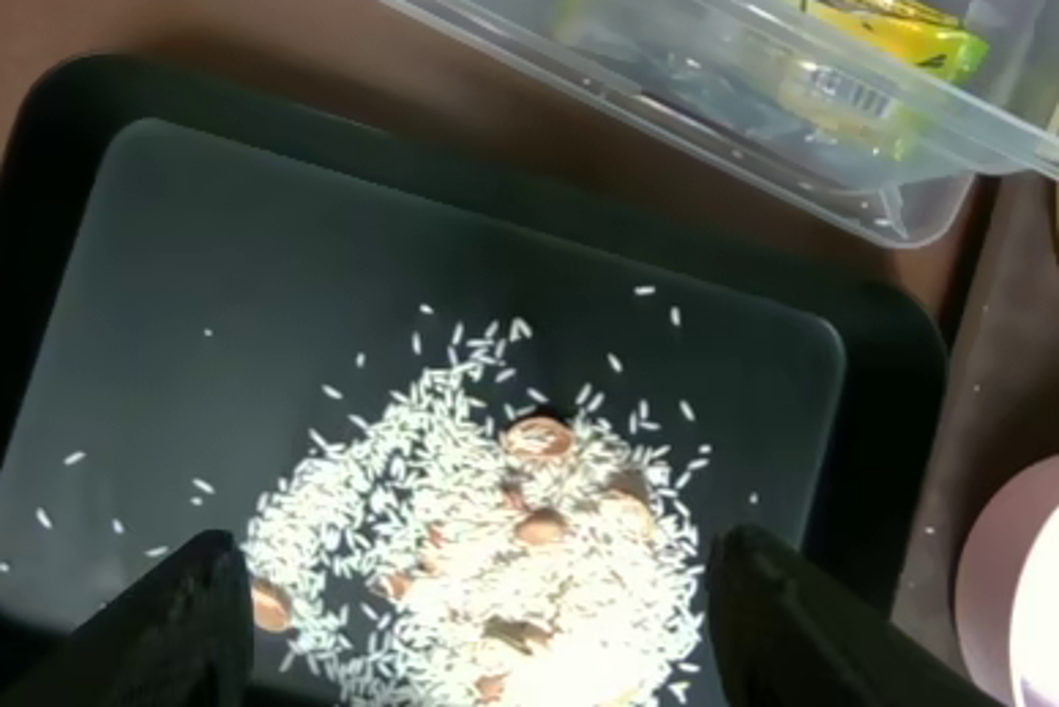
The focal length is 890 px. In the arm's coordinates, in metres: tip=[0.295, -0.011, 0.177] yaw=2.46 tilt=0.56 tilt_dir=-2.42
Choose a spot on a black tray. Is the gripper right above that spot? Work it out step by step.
Black tray: pixel (225, 241)
Spot straight below the gripper: (405, 423)
Offset right in the picture ≈ -0.058 m
Offset up in the picture ≈ 0.056 m
Picture right, in the arm's axes = (cos(yaw), sin(yaw)) = (cos(2.46), sin(2.46)) = (-0.777, 0.630)
Picture up, in the arm's axes = (-sin(yaw), cos(yaw)) = (-0.630, -0.777)
Move = offset right * picture right + offset up * picture up = -0.058 * (-0.777, 0.630) + 0.056 * (-0.630, -0.777) = (0.010, -0.080) m
New position = tip + move = (0.295, -0.011) + (0.010, -0.080) = (0.305, -0.091) m
Length of the move = sqrt(0.010^2 + (-0.080)^2) = 0.081 m
Lined up (within 0.02 m)? 0.081 >= 0.02, so no
